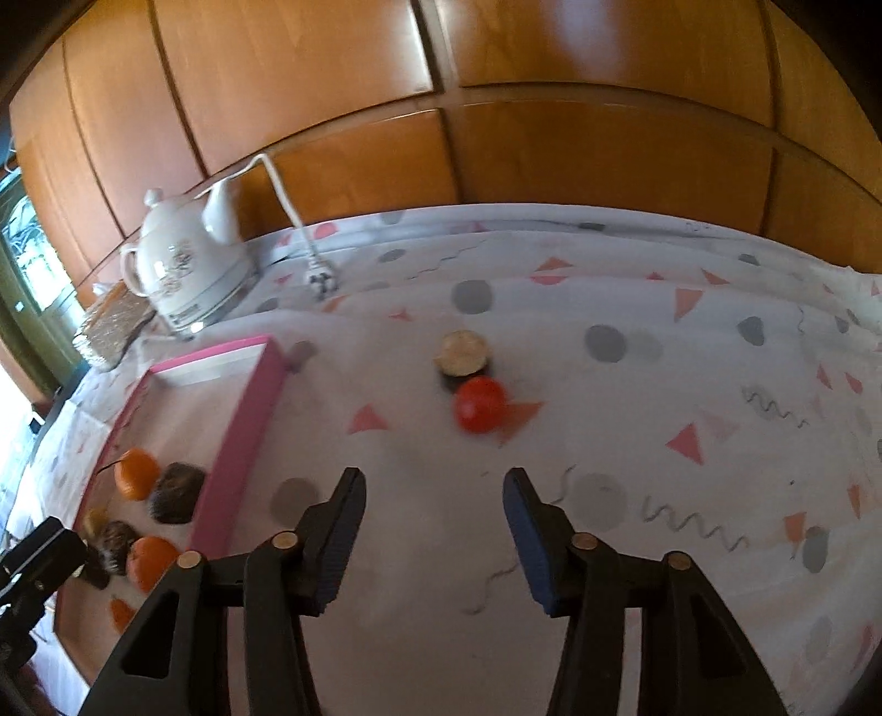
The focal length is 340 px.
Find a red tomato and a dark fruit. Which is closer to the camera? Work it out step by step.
Red tomato: pixel (479, 401), depth ≈ 17.2 cm
Dark fruit: pixel (172, 500), depth ≈ 14.7 cm
Compare the depths: 14.7 < 17.2
Answer: dark fruit
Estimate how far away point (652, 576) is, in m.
0.06
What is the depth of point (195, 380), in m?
0.26
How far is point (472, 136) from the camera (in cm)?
28.7
